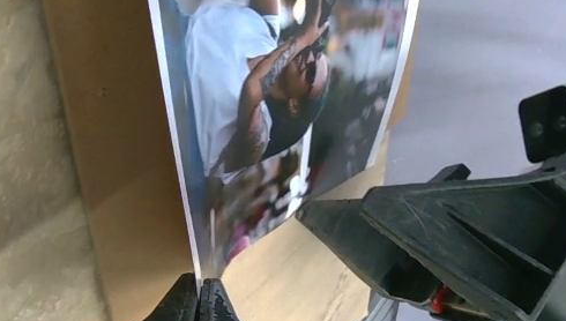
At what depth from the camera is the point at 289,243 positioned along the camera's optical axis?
0.997ft

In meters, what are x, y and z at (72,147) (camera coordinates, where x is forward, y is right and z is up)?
(0.149, -0.066, 0.004)

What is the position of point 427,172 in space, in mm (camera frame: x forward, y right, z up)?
(487, 135, -13)

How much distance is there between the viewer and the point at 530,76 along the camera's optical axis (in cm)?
40.4

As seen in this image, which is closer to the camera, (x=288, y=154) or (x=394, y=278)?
(x=288, y=154)

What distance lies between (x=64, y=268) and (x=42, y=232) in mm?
18

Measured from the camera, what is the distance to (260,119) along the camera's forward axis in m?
0.228

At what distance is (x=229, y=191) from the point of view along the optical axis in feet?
0.721

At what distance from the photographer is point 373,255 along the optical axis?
0.307m

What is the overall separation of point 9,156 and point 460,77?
1.243 feet

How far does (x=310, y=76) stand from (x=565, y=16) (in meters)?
0.224

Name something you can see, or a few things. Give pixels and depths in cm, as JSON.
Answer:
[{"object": "brown backing board", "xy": [101, 151], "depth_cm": 15.5}]

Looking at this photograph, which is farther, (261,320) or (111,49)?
(261,320)

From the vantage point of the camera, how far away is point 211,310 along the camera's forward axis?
0.350 ft

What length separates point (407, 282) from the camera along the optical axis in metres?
0.303

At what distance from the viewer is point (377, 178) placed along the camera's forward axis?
41.5cm

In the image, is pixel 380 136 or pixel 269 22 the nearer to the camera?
pixel 269 22

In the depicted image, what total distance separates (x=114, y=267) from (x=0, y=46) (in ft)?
0.284
